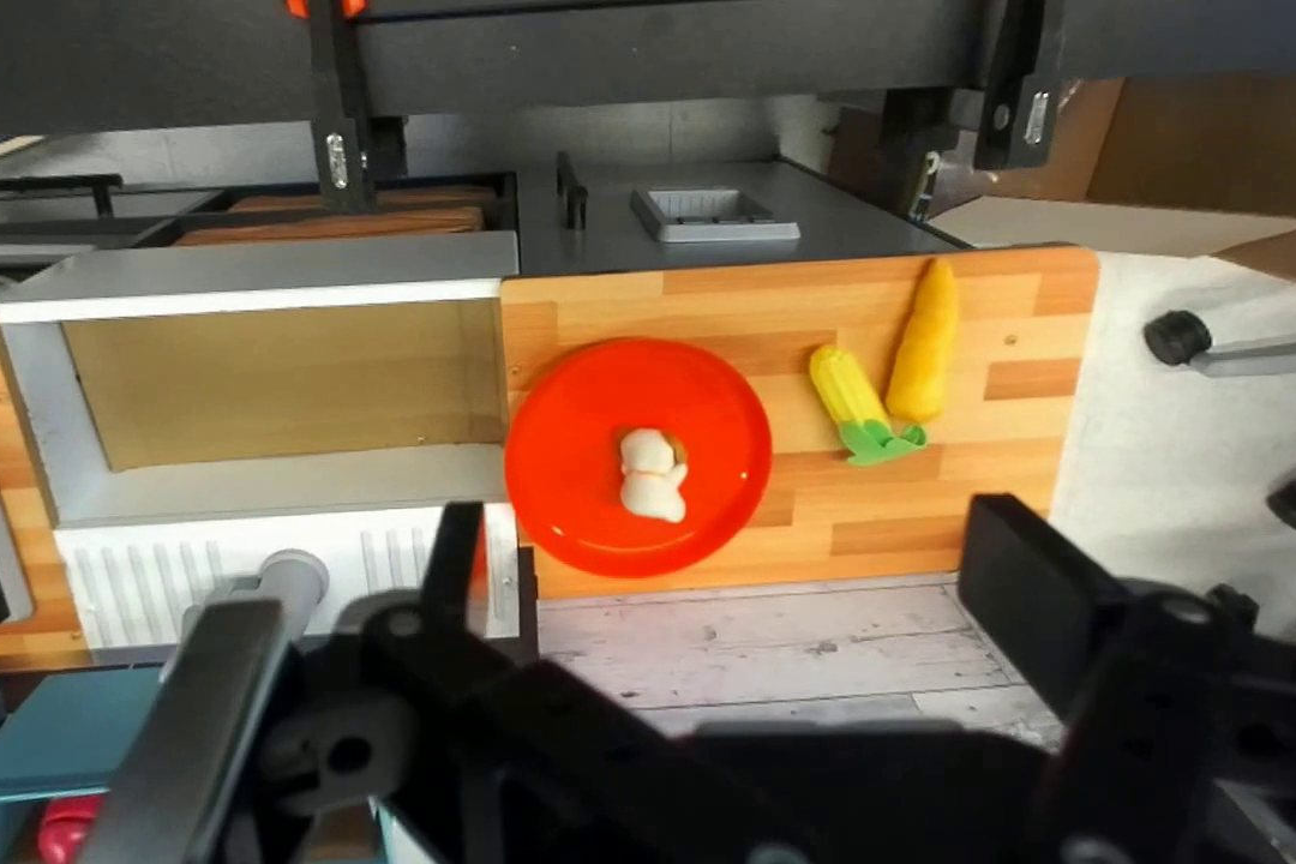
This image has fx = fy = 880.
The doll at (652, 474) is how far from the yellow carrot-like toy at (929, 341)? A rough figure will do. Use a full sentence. The 3D distance between the yellow carrot-like toy at (929, 341) and the doll comes to 20 centimetres.
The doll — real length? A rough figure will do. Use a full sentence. Based on the photo, the length of the doll is estimated at 6 centimetres.
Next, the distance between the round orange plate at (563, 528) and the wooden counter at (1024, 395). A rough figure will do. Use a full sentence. The real-world distance between the round orange plate and the wooden counter is approximately 34 centimetres.
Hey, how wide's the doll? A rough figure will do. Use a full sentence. Measured across, the doll comes to 4 centimetres.
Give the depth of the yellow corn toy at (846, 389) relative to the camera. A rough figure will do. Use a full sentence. Seen from the camera, the yellow corn toy at (846, 389) lies at a depth of 57 centimetres.
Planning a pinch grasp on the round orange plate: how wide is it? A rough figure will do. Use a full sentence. To fit around the round orange plate, the fingers should spread 19 centimetres.
